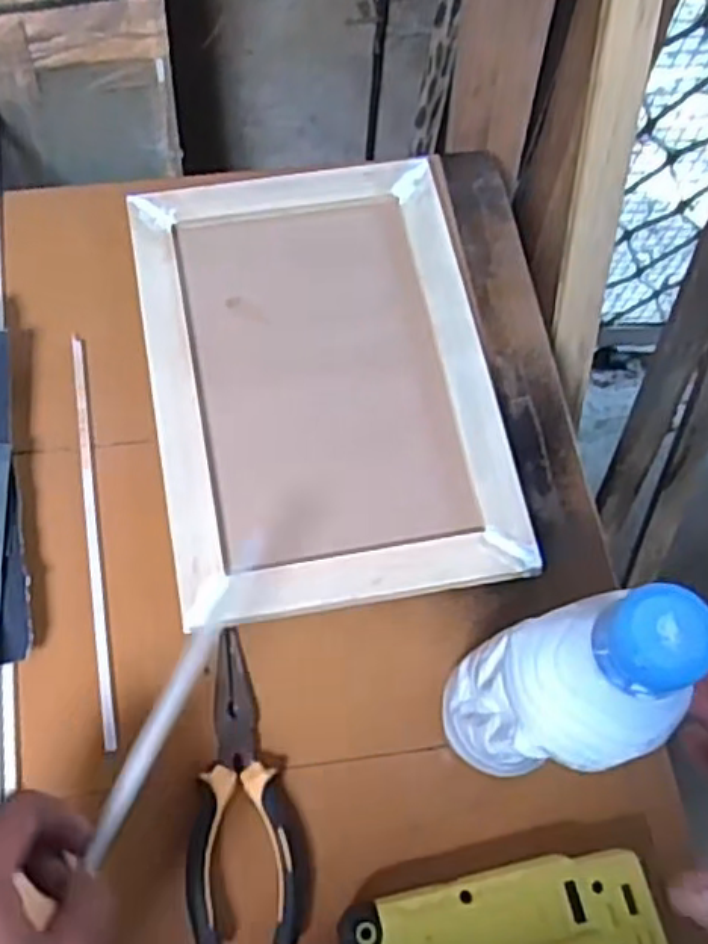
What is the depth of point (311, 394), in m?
0.557
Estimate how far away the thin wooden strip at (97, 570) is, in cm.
52.9
